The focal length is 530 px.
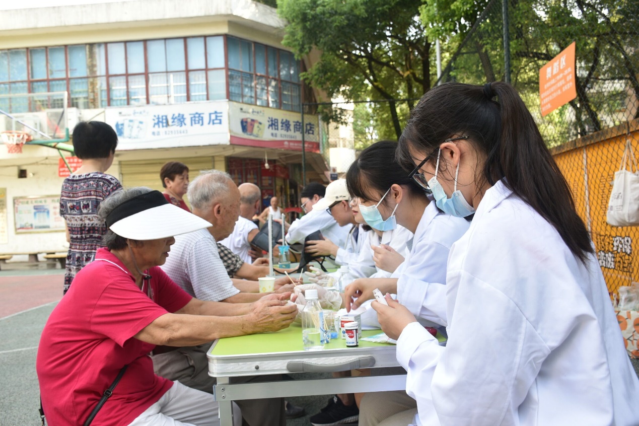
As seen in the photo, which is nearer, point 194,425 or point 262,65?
point 194,425

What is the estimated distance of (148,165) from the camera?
17812mm

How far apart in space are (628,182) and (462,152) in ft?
9.27

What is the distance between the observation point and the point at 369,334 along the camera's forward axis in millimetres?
2182

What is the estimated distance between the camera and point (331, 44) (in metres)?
14.6

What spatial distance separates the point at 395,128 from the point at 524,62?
9.83m

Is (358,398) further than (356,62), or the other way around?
(356,62)

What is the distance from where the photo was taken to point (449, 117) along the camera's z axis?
1.42 meters

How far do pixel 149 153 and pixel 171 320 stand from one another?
1625 cm

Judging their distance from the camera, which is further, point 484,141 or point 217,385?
point 217,385

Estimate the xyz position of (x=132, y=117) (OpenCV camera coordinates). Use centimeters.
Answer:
(-587, -300, 1669)

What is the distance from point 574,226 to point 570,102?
4.44 m

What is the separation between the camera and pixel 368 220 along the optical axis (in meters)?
2.73

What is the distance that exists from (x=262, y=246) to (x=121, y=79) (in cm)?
1365

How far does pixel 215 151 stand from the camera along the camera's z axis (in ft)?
56.3

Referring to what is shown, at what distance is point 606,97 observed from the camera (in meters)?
4.82

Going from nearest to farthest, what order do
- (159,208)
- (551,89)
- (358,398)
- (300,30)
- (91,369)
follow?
1. (91,369)
2. (159,208)
3. (358,398)
4. (551,89)
5. (300,30)

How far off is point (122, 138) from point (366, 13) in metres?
8.46

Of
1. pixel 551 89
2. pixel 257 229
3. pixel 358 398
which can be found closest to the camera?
pixel 358 398

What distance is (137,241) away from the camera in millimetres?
2174

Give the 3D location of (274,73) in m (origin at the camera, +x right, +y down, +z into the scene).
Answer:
(-1.53, -4.74, 18.08)

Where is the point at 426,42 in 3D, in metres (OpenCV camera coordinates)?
(2.89, -4.60, 14.28)

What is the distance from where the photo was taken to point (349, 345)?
6.38 feet
